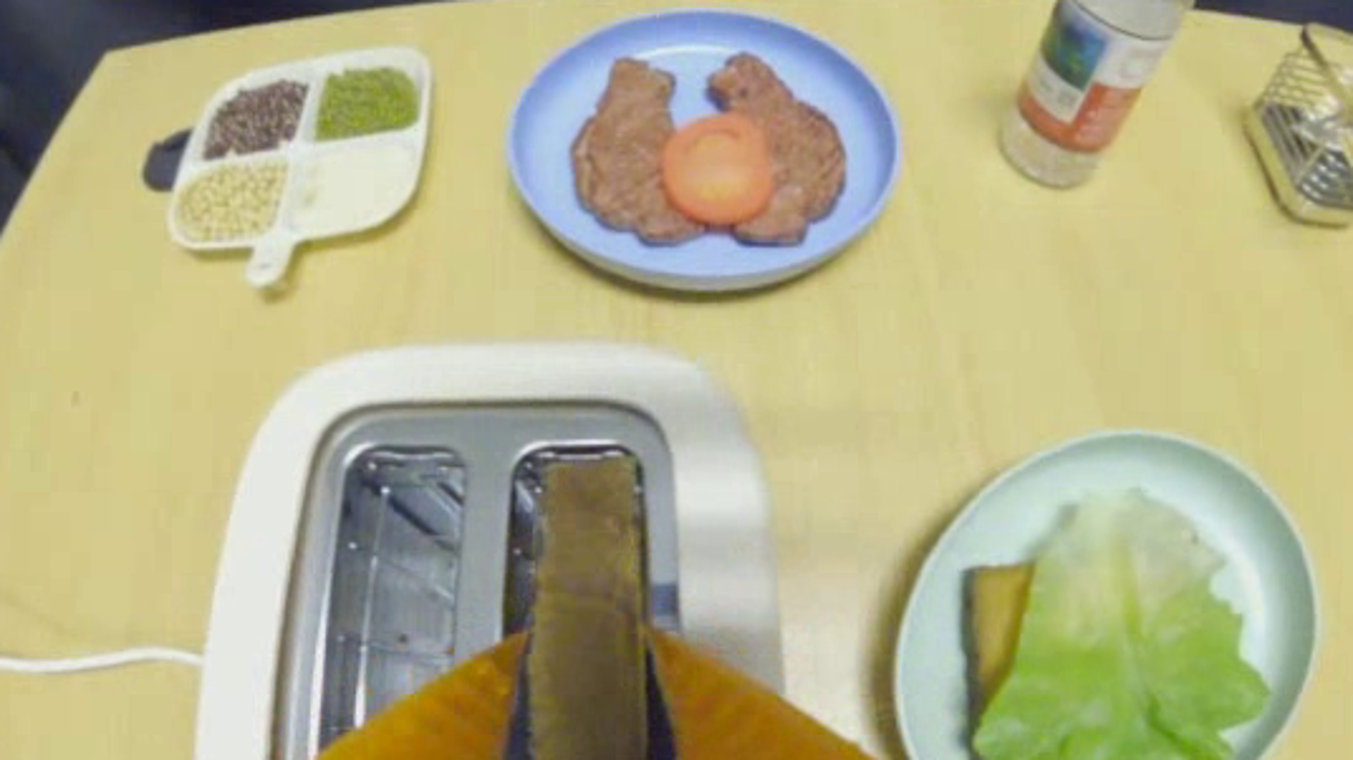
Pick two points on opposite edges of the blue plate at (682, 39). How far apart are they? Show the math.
Actual size ≈ 20.6 cm
Opposite edges: (511, 151), (897, 151)
Size in the image = 897 − 511 = 386 px
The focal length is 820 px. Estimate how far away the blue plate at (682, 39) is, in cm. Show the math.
Depth = focal length × actual size ÷ size in the image = 820 × 20.6 ÷ 386 = 43.8 cm
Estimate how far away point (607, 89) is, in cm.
45.2
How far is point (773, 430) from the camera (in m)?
0.340
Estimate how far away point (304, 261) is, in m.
0.417
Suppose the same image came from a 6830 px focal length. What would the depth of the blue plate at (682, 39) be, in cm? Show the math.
Depth = focal length × actual size ÷ size in the image = 6830 × 20.6 ÷ 386 = 364.5 cm
